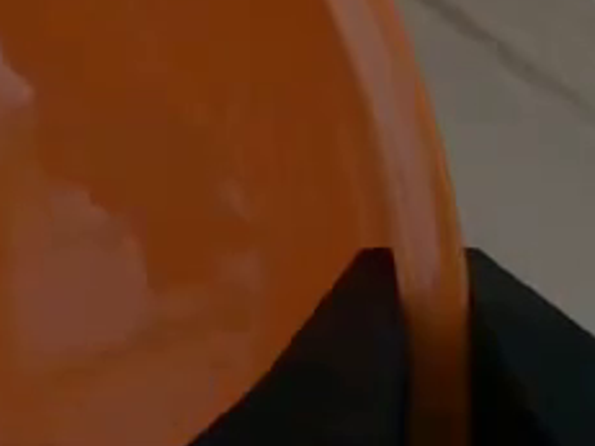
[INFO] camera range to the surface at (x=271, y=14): 4.5in
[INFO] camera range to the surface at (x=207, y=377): 5.3in
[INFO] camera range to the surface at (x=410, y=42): 8.2in
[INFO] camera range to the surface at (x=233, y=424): 2.5in
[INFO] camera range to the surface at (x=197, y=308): 5.3in
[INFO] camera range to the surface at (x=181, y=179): 5.3in
